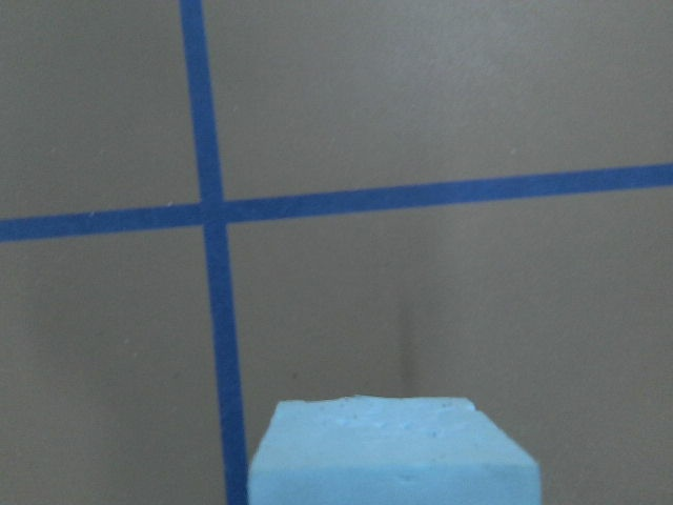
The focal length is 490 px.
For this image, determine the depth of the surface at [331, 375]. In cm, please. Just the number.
19.9

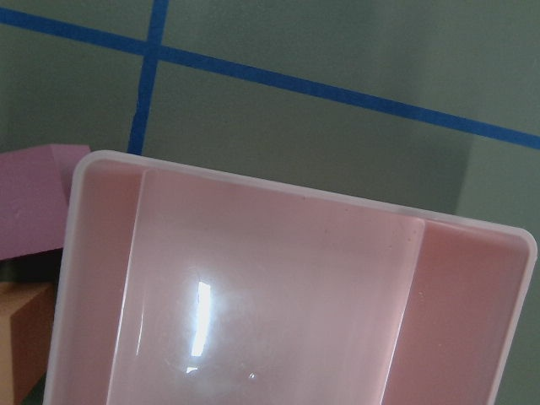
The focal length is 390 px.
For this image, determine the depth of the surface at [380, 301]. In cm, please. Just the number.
30.8

